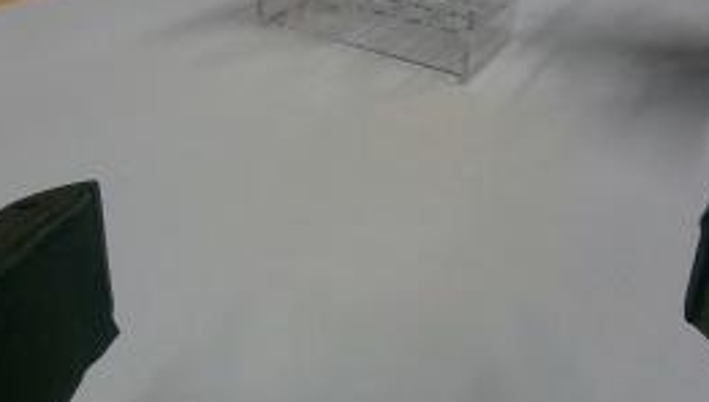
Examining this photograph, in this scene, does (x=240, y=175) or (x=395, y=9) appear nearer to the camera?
(x=240, y=175)

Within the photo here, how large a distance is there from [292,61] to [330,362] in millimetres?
222

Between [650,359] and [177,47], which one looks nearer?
[650,359]

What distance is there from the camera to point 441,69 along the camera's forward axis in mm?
357

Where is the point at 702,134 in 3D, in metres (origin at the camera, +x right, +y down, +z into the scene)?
(0.180, -0.035, 0.307)

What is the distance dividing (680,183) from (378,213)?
142 millimetres

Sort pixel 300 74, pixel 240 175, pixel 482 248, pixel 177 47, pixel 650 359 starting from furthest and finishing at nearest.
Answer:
pixel 177 47
pixel 300 74
pixel 240 175
pixel 482 248
pixel 650 359

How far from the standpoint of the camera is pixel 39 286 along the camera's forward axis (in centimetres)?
6.8

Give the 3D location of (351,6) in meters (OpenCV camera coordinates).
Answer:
(-0.002, -0.123, 0.371)

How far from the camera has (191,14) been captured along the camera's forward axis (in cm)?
41.8

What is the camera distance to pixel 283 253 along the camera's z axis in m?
0.23

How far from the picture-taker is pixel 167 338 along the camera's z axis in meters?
0.20

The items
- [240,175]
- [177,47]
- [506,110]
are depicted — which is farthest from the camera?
[177,47]

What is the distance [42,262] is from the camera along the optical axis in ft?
0.23

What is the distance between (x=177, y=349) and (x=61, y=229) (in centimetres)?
13.3

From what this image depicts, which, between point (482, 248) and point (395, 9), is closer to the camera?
point (482, 248)

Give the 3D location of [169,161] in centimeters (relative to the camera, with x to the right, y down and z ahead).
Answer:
(-8.8, -1.9, 27.8)

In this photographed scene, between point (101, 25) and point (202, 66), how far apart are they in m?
0.10

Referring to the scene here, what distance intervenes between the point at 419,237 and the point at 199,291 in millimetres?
89

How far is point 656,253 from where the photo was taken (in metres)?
0.24

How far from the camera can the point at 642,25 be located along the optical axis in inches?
16.60

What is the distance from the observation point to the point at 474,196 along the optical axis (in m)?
0.26

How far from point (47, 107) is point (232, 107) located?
0.326ft
